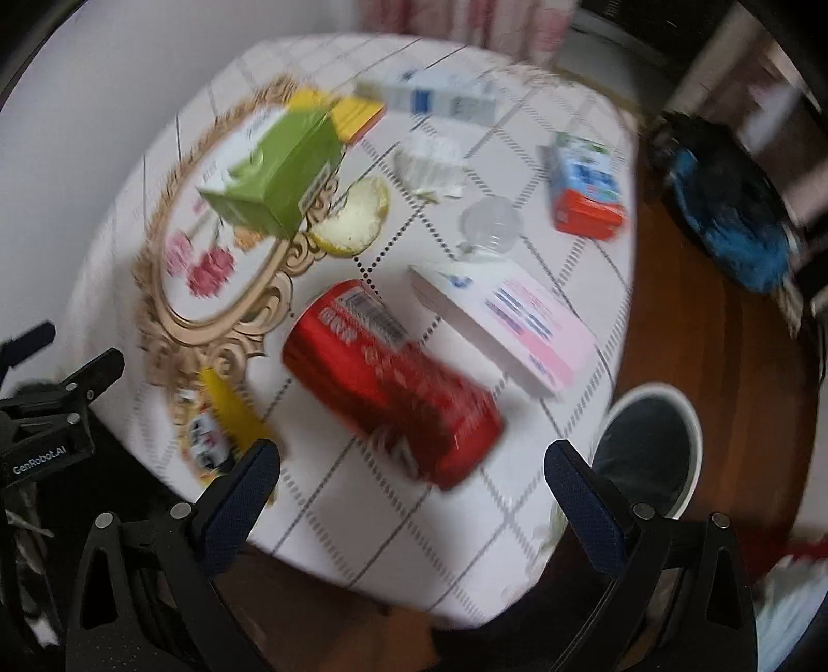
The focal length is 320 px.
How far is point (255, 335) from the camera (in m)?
0.208
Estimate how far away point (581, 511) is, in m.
0.078
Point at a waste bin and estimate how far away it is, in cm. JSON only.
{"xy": [649, 447], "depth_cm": 43.7}
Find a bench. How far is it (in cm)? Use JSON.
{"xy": [363, 522], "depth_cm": 18.8}
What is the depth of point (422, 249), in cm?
21.4
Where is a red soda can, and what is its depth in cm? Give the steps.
Pixel: (389, 380)
Edge pixels: (304, 312), (480, 462)
Span in pixels = √((480 - 304)² + (462 - 312)²) = 231 px
True span ≈ 11.0 cm
Depth = focal length · true span / span in pixels = 320 · 11.0 / 231 = 15.2 cm
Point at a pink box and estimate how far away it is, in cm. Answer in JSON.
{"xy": [504, 324], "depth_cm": 17.1}
